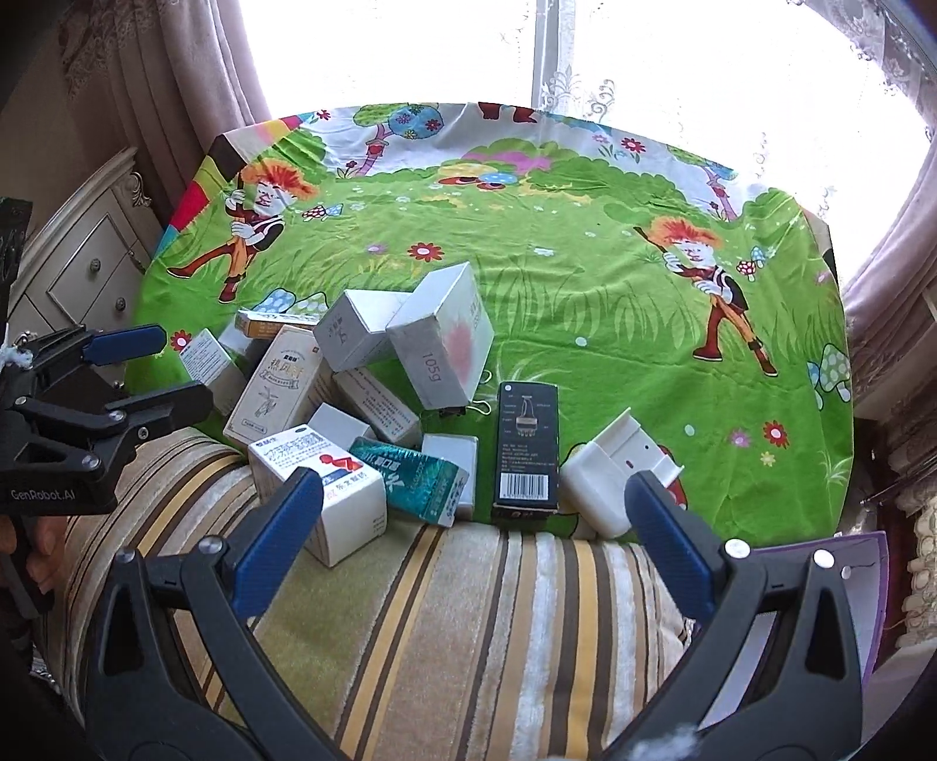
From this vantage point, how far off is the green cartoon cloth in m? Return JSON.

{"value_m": 0.342}

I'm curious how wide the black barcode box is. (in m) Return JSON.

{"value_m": 0.038}

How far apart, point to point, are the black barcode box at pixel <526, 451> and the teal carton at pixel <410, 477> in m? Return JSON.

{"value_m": 0.074}

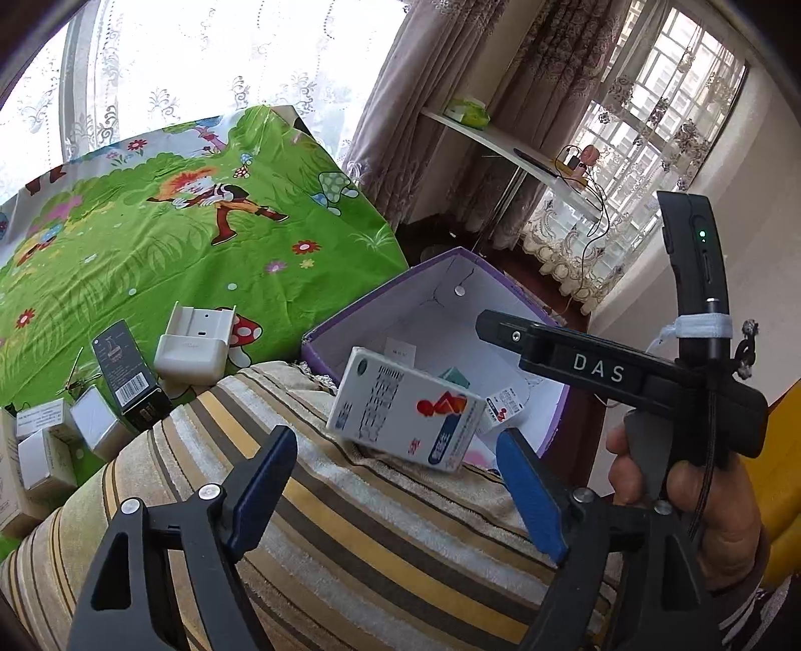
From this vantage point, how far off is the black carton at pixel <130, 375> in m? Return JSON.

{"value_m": 0.162}

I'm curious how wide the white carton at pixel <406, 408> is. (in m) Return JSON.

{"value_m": 0.042}

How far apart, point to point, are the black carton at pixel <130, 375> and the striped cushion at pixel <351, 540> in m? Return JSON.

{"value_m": 0.192}

